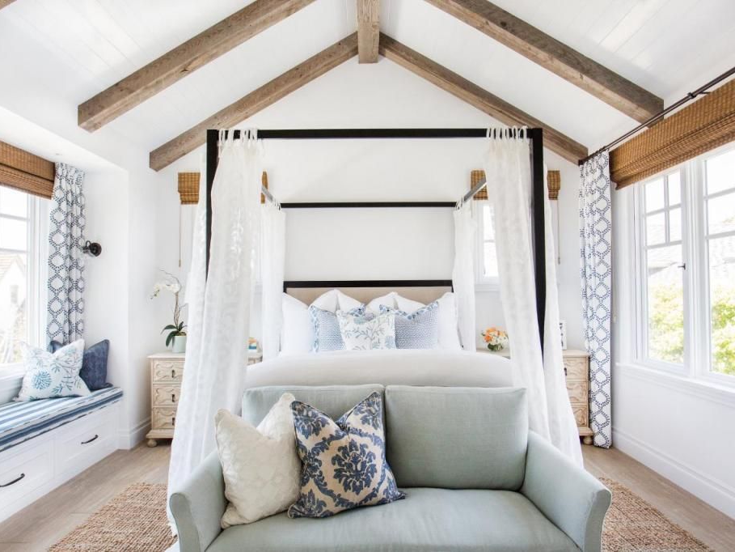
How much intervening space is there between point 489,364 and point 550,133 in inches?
102

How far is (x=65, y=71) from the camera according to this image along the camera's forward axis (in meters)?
2.63

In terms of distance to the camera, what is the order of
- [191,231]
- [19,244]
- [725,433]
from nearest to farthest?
[725,433]
[19,244]
[191,231]

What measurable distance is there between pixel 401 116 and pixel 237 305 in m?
2.88

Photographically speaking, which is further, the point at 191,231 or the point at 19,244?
the point at 191,231

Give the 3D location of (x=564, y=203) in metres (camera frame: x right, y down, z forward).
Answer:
(1.84, -0.68, 4.16)

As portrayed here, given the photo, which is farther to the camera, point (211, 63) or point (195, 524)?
point (211, 63)

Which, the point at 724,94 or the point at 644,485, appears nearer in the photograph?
the point at 724,94

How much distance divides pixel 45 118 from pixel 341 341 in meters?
2.36

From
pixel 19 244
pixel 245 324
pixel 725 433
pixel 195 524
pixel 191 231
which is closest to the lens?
pixel 195 524

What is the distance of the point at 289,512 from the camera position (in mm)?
1623

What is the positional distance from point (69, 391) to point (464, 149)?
3.81 metres

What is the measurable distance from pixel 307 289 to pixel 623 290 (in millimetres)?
2637

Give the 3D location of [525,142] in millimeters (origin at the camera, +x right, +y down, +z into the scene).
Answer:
(790, -667, 2227)

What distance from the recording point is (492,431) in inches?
75.3

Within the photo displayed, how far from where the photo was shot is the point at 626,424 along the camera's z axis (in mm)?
3460

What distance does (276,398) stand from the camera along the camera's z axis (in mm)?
1991

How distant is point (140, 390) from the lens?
3710mm

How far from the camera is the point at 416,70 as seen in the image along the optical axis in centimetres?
412

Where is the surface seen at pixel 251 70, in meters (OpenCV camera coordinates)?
(-0.96, -1.68, 3.61)

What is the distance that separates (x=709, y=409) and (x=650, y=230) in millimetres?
1351

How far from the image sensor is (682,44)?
2.54 m

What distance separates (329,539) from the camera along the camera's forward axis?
4.94 feet
